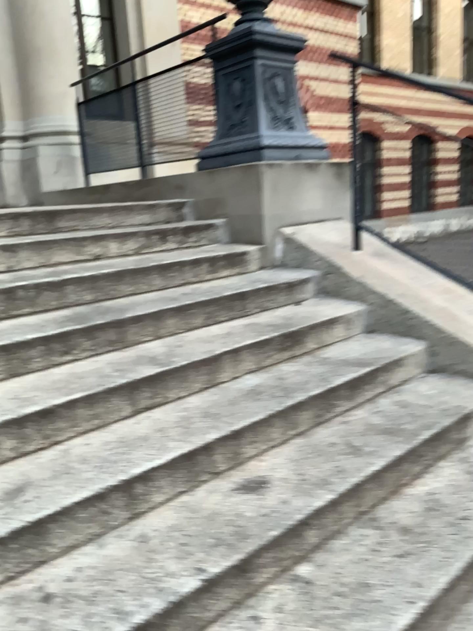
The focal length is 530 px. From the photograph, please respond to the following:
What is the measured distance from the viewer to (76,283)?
2.34 metres

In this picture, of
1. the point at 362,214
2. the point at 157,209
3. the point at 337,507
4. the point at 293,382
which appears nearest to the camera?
the point at 337,507

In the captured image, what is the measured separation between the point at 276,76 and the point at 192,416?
2.36m

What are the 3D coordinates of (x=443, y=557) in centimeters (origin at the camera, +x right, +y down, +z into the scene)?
(58, 69, 146)

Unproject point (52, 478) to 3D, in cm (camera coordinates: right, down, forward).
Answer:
(-50, 46, 144)

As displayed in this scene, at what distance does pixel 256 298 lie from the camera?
2615mm

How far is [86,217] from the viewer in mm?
2904

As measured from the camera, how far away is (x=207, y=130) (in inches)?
151

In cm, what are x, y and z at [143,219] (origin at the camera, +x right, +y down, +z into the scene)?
(-53, -51, 304)

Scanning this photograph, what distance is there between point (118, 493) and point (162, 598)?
1.15ft

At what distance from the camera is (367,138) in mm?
2830

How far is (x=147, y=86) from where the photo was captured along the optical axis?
435 centimetres

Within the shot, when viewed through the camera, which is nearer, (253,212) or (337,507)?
(337,507)

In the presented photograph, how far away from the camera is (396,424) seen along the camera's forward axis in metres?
1.99

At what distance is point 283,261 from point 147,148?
200cm

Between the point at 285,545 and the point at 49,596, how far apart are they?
0.64 m

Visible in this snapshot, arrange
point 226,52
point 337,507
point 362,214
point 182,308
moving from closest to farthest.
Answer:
point 337,507, point 182,308, point 362,214, point 226,52

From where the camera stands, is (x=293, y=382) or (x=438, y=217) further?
(x=438, y=217)

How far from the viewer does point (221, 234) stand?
313 centimetres

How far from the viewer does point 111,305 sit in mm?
2189

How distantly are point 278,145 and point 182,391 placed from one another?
6.18 ft

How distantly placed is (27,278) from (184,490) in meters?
1.20

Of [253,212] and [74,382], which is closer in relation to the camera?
[74,382]
